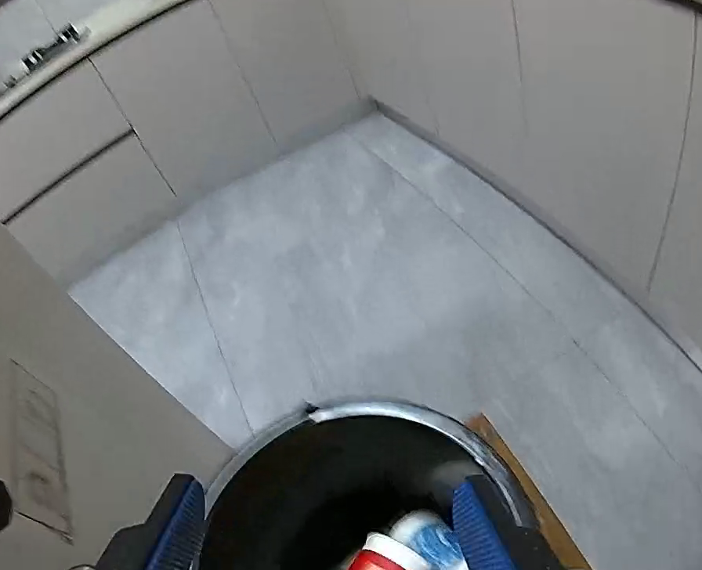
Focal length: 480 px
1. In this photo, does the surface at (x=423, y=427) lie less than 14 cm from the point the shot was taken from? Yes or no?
no
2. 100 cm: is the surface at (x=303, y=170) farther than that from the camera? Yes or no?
yes
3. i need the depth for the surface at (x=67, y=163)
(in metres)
1.492 m
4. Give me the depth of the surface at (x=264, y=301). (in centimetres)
140.7 cm
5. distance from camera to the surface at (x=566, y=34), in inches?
31.0 in
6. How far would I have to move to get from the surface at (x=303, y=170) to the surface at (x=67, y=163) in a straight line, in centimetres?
89.2 cm
